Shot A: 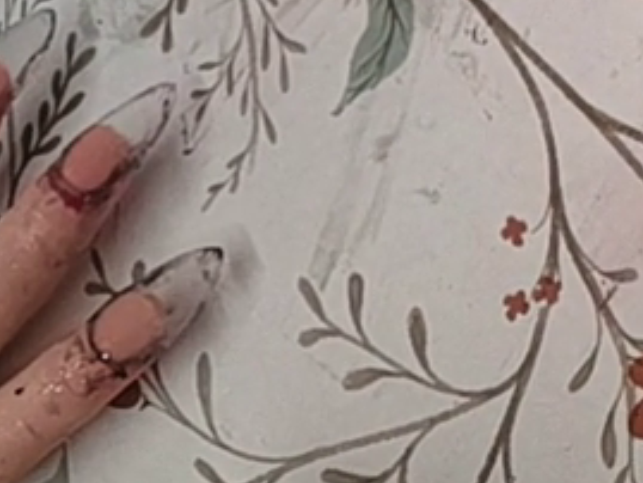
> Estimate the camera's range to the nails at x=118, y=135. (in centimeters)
Estimated at 13 centimeters.
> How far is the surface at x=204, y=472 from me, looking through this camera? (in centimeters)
I'd estimate 13 centimeters.
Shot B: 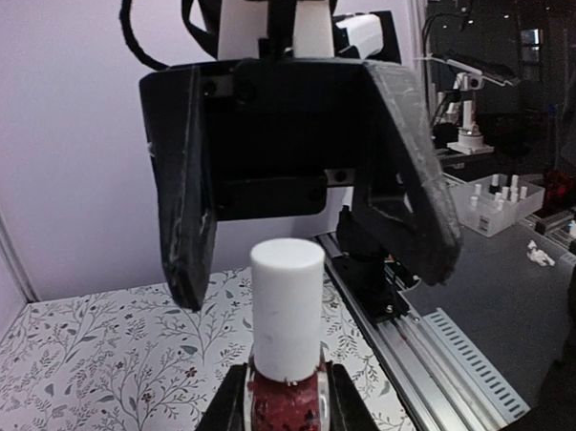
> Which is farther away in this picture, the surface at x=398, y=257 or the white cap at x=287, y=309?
That would be the surface at x=398, y=257.
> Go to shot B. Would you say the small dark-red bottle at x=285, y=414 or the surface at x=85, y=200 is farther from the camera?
The surface at x=85, y=200 is further away.
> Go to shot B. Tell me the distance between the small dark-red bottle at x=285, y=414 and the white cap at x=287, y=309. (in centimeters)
3 centimeters
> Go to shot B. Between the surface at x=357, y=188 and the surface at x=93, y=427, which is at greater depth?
It would be the surface at x=93, y=427.
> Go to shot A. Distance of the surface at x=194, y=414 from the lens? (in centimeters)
About 13 centimeters from the camera.
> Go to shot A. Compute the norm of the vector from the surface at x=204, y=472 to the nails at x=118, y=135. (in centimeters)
About 6 centimeters.
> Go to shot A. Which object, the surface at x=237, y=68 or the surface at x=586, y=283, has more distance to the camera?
My answer is the surface at x=237, y=68.
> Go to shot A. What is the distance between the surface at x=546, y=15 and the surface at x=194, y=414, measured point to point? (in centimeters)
I'd say 8 centimeters.
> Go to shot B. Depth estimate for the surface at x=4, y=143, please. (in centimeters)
Around 51 centimeters.
